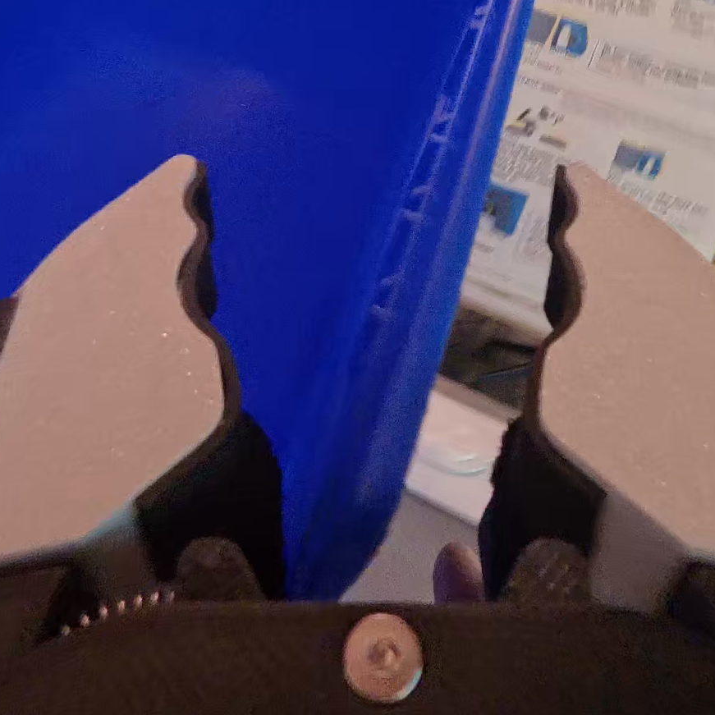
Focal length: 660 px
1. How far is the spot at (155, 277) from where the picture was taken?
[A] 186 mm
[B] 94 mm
[B]
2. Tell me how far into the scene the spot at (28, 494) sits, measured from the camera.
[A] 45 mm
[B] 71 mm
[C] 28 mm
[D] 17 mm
[B]
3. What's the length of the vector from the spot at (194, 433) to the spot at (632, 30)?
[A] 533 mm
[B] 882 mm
[A]
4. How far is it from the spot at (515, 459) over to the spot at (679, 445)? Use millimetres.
18 mm
